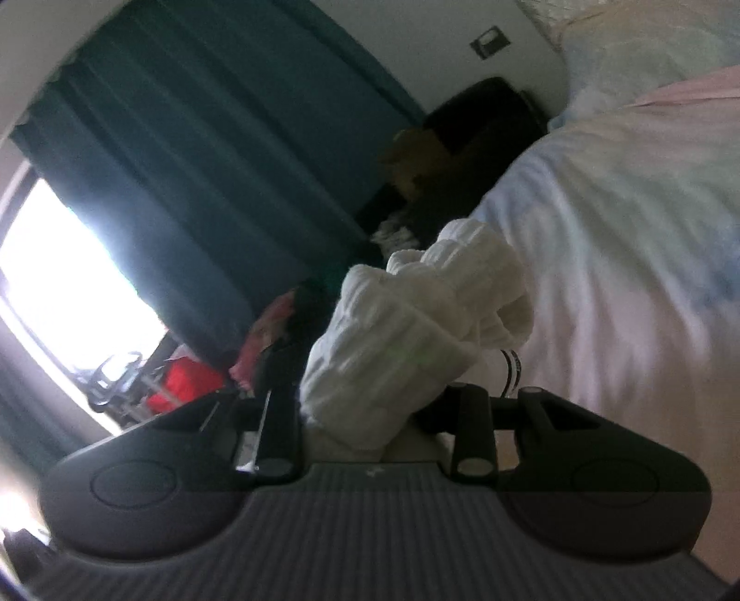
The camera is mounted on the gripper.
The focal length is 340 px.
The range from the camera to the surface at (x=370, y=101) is 145 cm.
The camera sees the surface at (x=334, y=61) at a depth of 136 cm.
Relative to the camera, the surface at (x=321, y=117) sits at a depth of 139 cm.
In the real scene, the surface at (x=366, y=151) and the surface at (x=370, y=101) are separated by 26 cm, point to point.
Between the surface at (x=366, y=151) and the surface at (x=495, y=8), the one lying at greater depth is the surface at (x=366, y=151).
